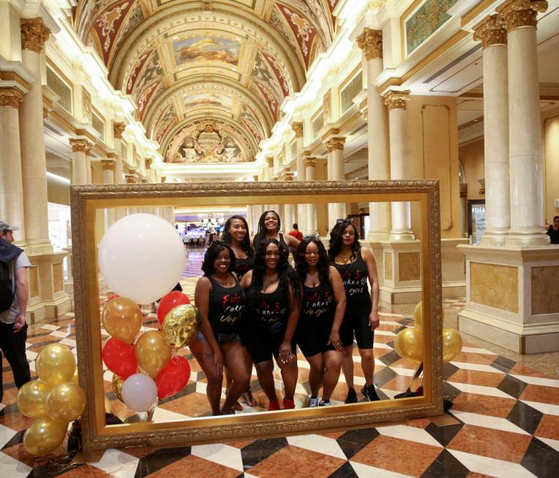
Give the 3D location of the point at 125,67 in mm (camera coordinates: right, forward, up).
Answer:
(-5499, 15164, 6113)

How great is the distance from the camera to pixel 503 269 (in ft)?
16.7

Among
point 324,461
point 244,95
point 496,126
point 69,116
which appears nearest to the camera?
point 324,461

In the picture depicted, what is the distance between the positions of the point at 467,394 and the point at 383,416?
950 millimetres

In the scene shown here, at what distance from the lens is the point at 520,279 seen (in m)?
4.80

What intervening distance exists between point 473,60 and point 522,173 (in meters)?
2.72

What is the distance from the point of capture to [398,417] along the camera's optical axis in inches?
125

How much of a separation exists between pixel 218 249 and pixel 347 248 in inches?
39.7

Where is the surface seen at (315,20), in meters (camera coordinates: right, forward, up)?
(1.07, 12.59, 6.46)

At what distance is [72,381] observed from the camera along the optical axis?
9.93 feet

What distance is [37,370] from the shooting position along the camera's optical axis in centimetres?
293

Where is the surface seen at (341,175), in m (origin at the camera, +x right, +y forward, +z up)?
(1.77, 12.12, 1.82)

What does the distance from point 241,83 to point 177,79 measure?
3510mm

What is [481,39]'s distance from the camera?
5398 mm

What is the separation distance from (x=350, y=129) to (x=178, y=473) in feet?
32.6

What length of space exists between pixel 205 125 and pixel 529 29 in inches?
1128

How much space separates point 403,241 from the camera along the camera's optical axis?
771 centimetres

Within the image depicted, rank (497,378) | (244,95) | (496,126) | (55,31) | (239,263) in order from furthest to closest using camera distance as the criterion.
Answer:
(244,95) > (55,31) > (496,126) > (497,378) > (239,263)

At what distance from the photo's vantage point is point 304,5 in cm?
1282

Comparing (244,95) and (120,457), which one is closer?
(120,457)

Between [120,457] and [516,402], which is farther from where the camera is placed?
[516,402]

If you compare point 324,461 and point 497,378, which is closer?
point 324,461

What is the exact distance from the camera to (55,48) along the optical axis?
30.6 ft
